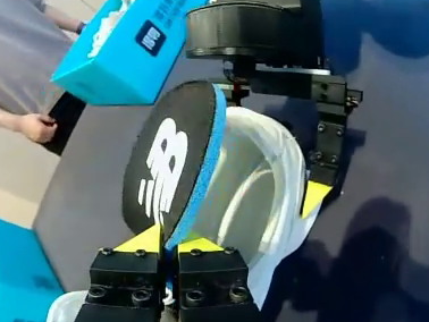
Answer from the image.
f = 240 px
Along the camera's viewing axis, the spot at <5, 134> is 116 centimetres out.
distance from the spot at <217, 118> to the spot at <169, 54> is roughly 38 centimetres
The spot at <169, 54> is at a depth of 42 centimetres.
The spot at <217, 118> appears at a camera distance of 10 centimetres.
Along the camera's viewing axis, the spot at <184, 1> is 43 centimetres out.
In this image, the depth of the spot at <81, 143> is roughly 53 centimetres.
